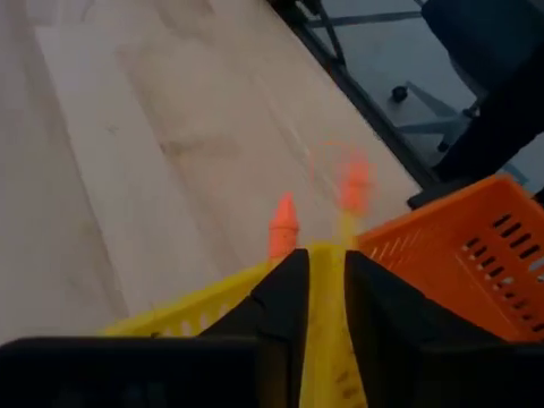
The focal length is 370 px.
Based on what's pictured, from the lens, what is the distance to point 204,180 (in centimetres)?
23.7

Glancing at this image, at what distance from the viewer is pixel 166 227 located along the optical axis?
21.3 cm

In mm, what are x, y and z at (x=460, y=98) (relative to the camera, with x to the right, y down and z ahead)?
(914, -514, 1713)

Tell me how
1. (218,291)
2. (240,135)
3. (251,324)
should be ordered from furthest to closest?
(240,135), (218,291), (251,324)

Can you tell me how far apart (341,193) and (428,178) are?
0.074 m

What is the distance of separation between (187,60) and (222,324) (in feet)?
0.913

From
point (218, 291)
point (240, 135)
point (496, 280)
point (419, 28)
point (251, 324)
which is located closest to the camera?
point (251, 324)

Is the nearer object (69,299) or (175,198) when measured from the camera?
(69,299)

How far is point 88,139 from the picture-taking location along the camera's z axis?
23.9cm

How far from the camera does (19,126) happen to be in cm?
23.6

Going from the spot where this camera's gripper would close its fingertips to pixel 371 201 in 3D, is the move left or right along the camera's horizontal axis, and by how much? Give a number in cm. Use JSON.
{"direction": "right", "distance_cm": 5.1}

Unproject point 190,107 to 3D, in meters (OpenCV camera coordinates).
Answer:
(-0.058, -0.070, 0.272)

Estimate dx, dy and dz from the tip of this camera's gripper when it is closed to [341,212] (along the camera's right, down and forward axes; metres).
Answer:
(0.028, -0.014, 0.133)

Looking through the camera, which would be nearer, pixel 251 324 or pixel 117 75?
pixel 251 324

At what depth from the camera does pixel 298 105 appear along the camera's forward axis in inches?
11.56

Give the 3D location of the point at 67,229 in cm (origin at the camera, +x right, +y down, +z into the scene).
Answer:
(-10.9, 1.4, 20.3)

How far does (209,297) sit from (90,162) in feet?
0.467

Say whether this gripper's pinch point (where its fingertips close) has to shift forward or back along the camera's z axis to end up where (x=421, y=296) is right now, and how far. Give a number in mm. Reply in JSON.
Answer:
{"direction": "back", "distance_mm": 35}

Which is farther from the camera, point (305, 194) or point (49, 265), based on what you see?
point (305, 194)

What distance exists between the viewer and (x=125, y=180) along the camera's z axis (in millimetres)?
227

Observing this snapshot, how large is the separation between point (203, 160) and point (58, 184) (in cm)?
8.4

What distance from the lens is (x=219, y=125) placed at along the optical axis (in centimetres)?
26.6

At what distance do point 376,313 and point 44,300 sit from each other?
0.169 metres

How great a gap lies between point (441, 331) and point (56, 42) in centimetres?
32.6

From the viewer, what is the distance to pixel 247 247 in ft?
0.704

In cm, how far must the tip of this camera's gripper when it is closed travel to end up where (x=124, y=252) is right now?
13.4

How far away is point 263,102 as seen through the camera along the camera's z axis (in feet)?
0.946
